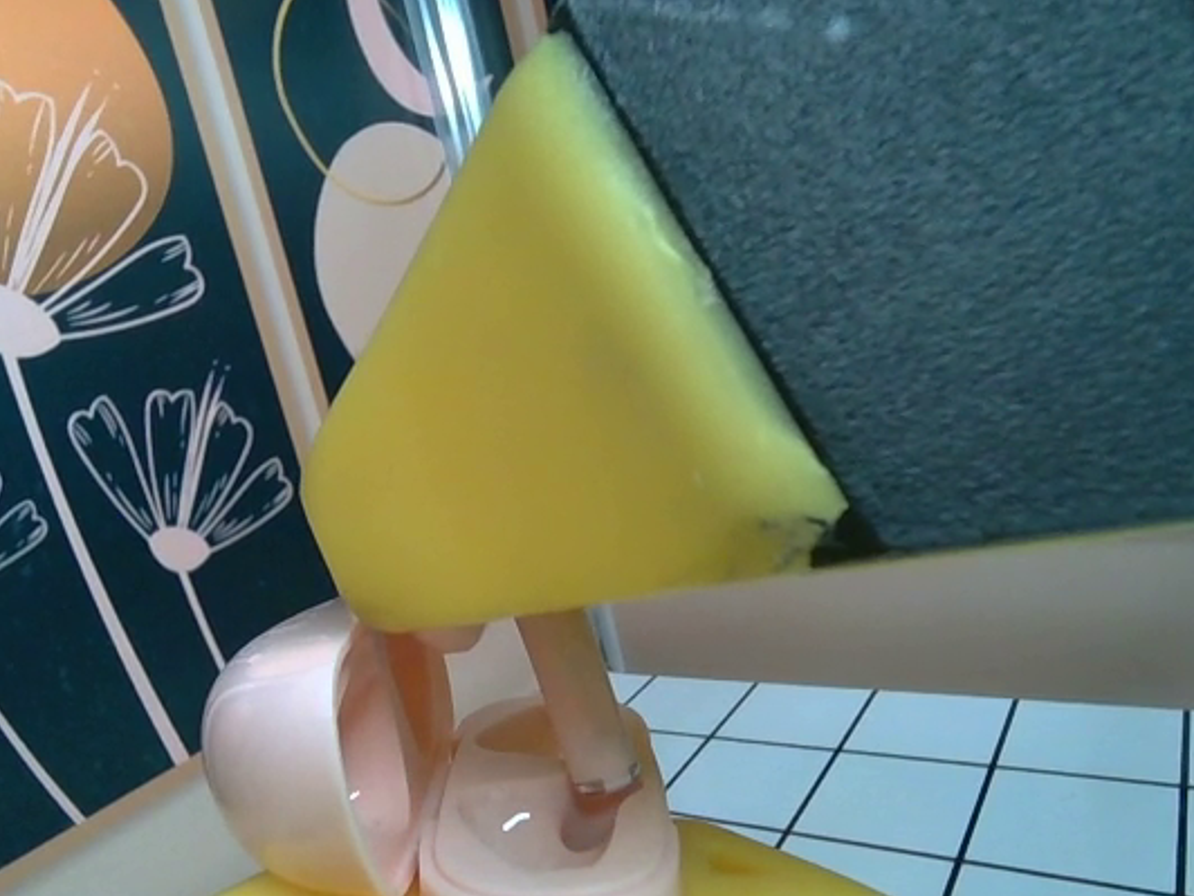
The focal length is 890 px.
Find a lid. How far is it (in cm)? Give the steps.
Pixel: (331, 715)
Opposite edges: (286, 879), (357, 622)
Size in the image = sqrt((357 - 286)^2 + (879 - 622)^2) = 267 px
True size: about 2.0 cm
Distance = focal length * true size / size in the image = 890 * 2.0 / 267 = 6.7 cm
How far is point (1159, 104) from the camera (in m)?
0.046
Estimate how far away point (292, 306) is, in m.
0.678
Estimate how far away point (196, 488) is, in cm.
60.9
